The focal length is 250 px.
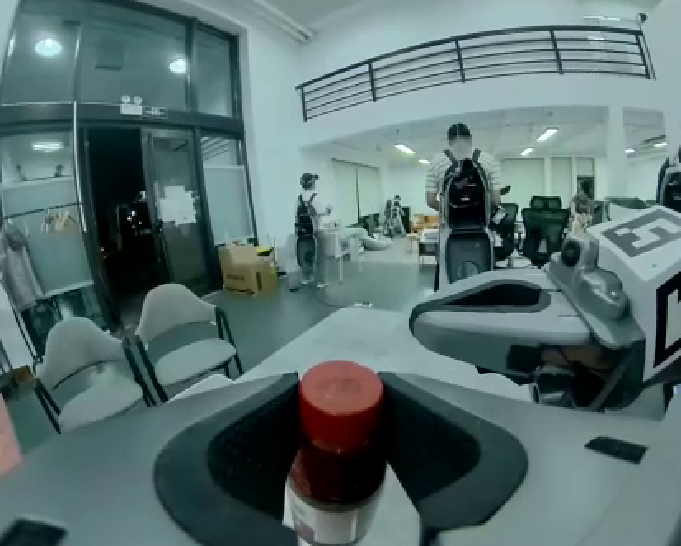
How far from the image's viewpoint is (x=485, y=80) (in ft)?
9.120

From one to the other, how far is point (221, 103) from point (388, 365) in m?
4.787

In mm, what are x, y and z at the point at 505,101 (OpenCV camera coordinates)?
(2412, -2444, 2751)

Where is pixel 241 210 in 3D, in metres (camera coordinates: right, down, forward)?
(-1.782, -1.119, 4.201)

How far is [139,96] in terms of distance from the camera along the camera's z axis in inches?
97.55

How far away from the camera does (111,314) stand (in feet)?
8.487

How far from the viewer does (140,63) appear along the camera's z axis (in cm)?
234.0

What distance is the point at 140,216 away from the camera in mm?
2839

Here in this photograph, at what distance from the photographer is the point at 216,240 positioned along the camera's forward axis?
3.950 m

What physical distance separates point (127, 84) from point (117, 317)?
328.4 centimetres

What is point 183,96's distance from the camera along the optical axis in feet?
9.941

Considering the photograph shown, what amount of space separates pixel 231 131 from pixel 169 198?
162.7cm

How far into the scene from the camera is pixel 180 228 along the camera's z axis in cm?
337.7

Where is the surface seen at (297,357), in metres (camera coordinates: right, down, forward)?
(-0.142, 0.282, 0.806)

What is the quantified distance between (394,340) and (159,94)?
4542 millimetres

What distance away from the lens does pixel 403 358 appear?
2.353ft
